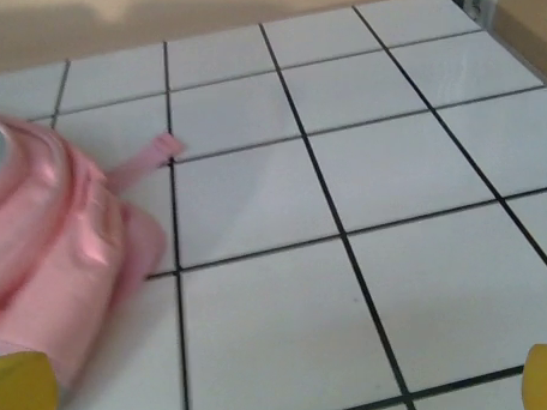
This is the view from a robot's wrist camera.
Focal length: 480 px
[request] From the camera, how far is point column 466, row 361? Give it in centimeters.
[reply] 22.3 cm
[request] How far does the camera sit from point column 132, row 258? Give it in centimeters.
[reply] 27.3 cm
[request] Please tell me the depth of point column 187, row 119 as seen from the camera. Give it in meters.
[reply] 0.386 m
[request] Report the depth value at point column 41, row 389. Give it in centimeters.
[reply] 9.1 cm
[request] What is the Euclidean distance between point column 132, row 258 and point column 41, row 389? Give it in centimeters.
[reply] 18.6 cm
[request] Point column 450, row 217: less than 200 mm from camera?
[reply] no
